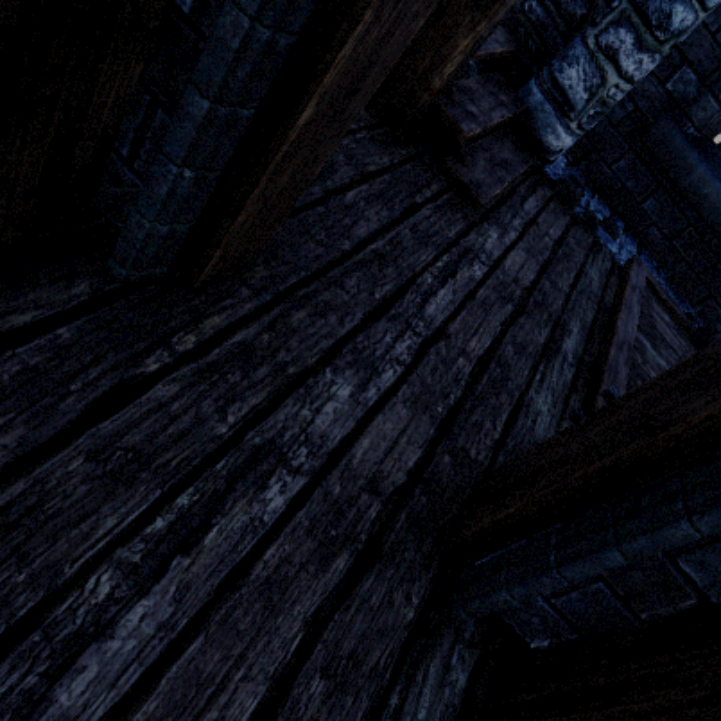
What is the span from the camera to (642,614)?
1413mm

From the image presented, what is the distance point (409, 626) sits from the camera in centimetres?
156

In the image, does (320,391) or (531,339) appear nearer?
(320,391)

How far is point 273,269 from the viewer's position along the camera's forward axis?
211 cm

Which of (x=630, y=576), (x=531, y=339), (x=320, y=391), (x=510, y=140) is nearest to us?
(x=630, y=576)

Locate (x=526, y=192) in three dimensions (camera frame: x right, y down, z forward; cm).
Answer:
(123, -120, 439)

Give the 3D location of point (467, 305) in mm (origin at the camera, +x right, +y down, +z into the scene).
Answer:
(530, -251, 2863)

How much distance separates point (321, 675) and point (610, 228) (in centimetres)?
484

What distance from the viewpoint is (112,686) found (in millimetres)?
1072

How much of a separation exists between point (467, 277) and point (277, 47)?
1964 mm

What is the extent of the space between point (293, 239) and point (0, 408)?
1261 mm

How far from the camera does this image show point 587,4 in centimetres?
441

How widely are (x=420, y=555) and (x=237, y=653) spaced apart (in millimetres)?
692

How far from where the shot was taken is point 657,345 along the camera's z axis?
4.17 metres

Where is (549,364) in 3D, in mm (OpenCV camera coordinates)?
(1025, 38, 3075)

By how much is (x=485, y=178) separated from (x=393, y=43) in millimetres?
2449

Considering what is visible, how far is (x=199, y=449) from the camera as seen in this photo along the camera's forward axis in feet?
4.94

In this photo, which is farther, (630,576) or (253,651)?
(630,576)

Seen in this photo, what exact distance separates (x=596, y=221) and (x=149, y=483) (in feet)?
15.1

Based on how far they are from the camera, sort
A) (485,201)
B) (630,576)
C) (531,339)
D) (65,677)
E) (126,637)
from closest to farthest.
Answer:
(65,677) → (126,637) → (630,576) → (531,339) → (485,201)

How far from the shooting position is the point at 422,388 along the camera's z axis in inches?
88.7

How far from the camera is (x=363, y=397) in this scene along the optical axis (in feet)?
6.60

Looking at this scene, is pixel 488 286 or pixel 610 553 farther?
pixel 488 286
